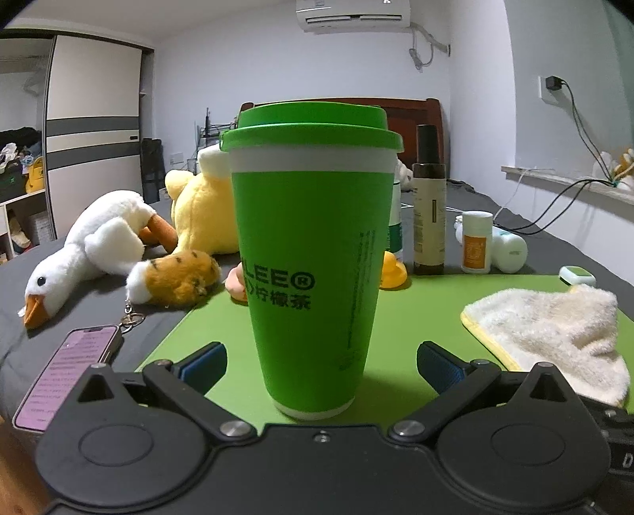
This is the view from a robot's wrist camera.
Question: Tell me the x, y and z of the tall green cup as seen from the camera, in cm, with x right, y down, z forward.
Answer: -0.4, -0.7, 11.6

